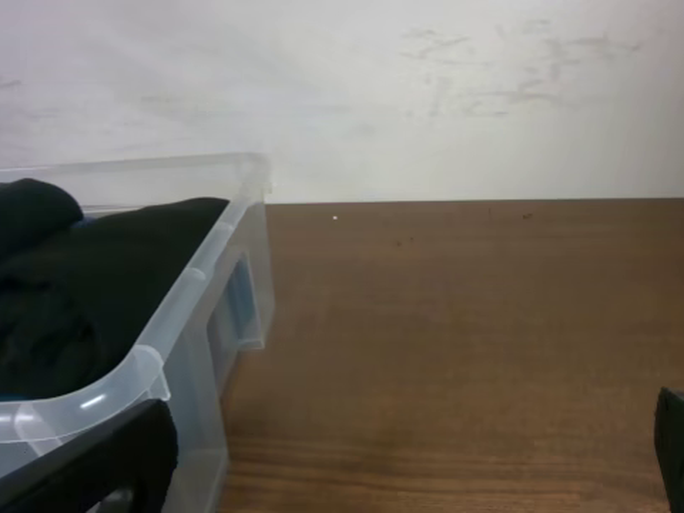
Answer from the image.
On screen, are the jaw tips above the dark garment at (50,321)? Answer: no
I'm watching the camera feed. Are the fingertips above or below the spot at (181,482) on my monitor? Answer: above
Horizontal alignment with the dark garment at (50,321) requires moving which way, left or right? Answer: left
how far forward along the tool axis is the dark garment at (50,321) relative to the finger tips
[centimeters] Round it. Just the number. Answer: 9
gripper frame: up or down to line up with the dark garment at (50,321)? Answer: down
